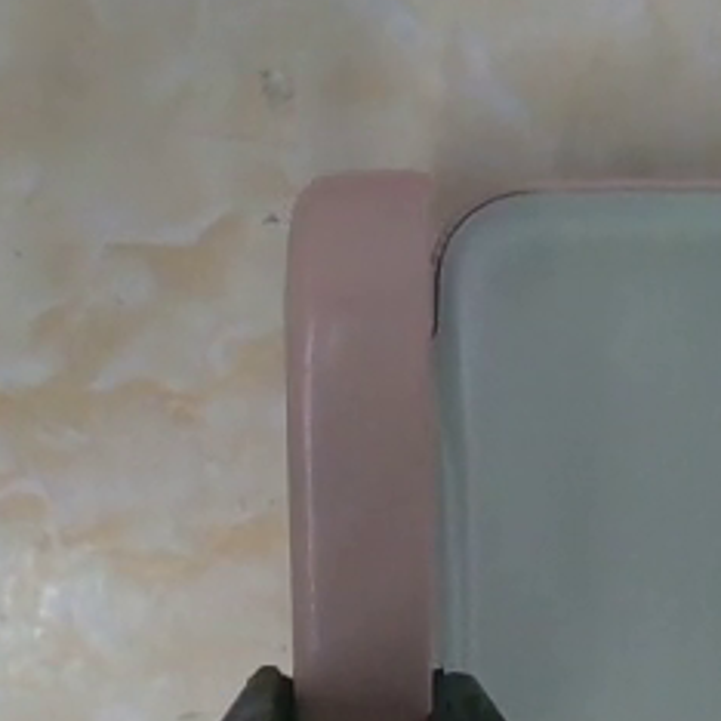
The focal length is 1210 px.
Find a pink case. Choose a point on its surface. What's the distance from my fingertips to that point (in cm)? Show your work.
Where the fingertips would meet: pixel (379, 691), depth ≈ 14.9 cm
Pink case: pixel (358, 426), depth ≈ 12.4 cm
Ahead = object depth - fingertip depth = 12.4 - 14.9 = -2.5 cm
Right of the fingertips ≈ -0.1 cm
Down from the fingertips ≈ -3.0 cm
Straight-line distance = √(ahead² + right² + down²) = √((-2.5)² + (-0.1)² + (-3.0)²) = 3.9 cm
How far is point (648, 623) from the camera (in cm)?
22.7
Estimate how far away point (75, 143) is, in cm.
23.5
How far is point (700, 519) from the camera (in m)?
0.22
